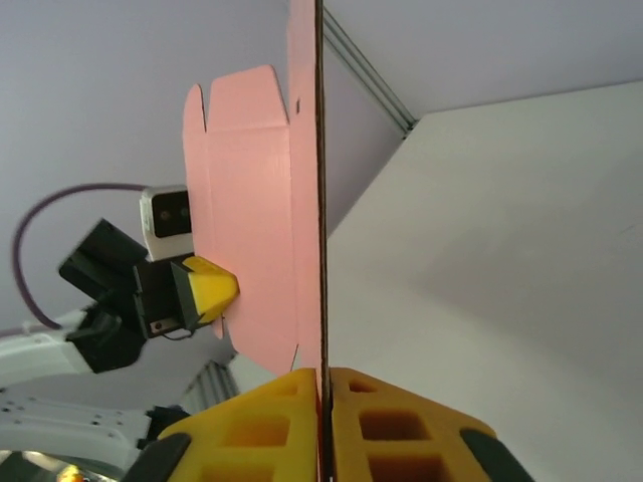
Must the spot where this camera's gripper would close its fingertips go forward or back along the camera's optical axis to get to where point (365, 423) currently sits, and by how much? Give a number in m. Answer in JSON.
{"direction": "back", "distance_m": 0.022}

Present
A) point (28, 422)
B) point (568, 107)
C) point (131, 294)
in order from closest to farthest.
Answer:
point (131, 294)
point (28, 422)
point (568, 107)

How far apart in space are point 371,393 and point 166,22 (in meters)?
0.84

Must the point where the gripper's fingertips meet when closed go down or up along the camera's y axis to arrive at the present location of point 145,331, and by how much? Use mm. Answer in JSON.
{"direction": "down", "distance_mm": 40}

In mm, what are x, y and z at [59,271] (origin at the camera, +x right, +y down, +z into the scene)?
(-258, 30, 380)

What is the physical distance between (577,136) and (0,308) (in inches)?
39.48

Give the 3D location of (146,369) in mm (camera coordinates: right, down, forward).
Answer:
(-389, 282, 855)

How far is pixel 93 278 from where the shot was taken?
0.37 metres

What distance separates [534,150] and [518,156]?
23 millimetres

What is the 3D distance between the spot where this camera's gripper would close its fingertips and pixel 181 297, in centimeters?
24.6

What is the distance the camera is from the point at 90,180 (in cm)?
73.9

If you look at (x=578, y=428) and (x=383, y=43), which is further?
(x=383, y=43)

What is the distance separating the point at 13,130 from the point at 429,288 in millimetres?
747

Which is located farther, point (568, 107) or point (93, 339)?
point (568, 107)

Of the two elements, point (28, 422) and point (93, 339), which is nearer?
point (93, 339)

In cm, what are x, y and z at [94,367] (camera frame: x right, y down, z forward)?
(-23.7, 13.1, 40.4)

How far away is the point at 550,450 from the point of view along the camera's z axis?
0.32 meters

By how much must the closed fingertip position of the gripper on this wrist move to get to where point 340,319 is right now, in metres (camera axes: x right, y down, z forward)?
(0.026, 0.094, 0.549)

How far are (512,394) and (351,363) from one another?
236mm

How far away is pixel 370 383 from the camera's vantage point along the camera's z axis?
82mm

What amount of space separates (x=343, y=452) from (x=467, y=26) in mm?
692

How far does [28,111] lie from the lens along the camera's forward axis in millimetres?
680

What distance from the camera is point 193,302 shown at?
288 mm

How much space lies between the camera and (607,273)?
38.0cm

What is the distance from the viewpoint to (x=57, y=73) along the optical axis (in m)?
0.68

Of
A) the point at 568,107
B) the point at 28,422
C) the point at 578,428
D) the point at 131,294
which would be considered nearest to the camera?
the point at 578,428

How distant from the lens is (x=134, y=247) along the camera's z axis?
38.5 cm
